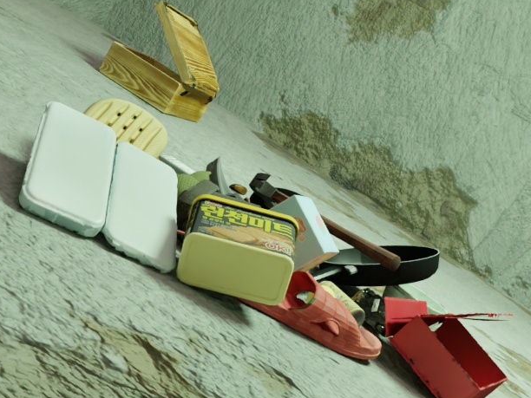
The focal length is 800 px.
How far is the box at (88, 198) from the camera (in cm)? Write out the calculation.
Edge pixels: (30, 150), (175, 216)
Real size ~ 18.1 cm
Size in pixels = sqrt((175 - 30)**2 + (216 - 150)**2) = 159 px
Distance = focal length * real size / size in pixels = 800 * 18.1 / 159 = 91.1 cm
